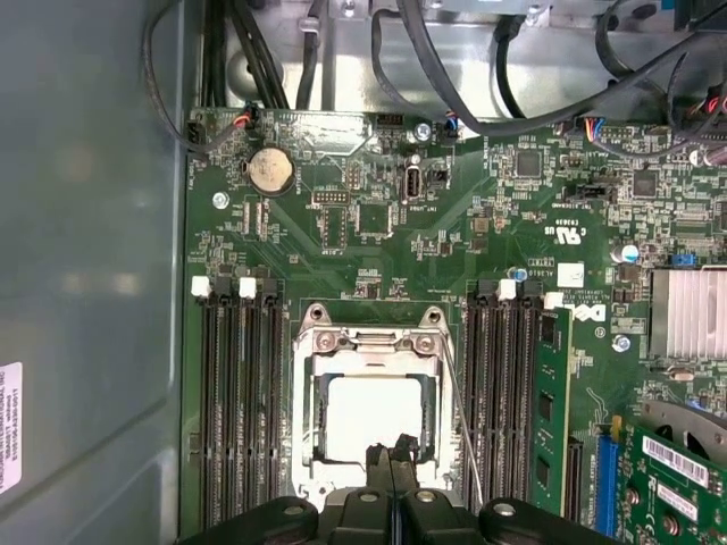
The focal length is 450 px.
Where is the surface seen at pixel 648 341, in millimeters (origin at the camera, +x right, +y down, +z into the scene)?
(143, 31, 222)

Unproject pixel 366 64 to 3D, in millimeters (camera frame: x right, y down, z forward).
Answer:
(2, -110, 229)

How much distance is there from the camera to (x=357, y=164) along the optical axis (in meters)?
0.216

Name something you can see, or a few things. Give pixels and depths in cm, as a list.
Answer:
- metal-framed socket (307,387): 21.4 cm
- cpu (374,414): 20.9 cm
- green memory stick (553,387): 19.7 cm

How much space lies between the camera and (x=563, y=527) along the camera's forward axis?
9.9 centimetres

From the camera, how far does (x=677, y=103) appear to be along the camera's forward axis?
22.7cm

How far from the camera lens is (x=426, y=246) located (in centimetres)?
21.8

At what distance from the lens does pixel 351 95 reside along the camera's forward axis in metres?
0.230

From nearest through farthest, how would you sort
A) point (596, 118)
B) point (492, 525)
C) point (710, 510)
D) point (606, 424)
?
point (492, 525), point (710, 510), point (596, 118), point (606, 424)

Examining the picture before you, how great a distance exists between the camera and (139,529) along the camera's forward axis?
0.594 feet

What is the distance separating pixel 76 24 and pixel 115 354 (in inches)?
4.12

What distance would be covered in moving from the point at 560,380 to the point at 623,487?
0.215 feet

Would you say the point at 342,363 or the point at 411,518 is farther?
the point at 342,363

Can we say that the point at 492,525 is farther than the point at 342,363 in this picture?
No

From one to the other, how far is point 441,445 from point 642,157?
0.170 meters

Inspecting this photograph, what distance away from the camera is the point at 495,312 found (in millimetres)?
213

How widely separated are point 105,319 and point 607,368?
222 millimetres

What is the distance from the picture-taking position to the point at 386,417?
209mm
